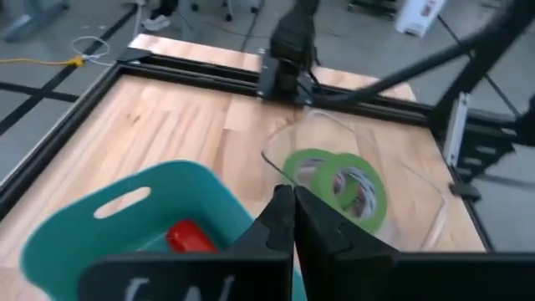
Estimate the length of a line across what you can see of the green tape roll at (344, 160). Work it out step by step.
Actual size ~ 11.8 cm
Edges: (323, 164), (385, 211)
Size in pixels = sqrt((385 - 323)**2 + (211 - 164)**2) = 78 px
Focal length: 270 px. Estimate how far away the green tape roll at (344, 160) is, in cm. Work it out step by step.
Distance = focal length * actual size / size in pixels = 270 * 11.8 / 78 = 40.8 cm
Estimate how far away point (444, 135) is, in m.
0.613
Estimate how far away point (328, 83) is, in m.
0.701
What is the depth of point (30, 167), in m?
0.399
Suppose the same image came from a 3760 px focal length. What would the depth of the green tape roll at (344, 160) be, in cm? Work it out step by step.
Distance = focal length * actual size / size in pixels = 3760 * 11.8 / 78 = 568.8 cm
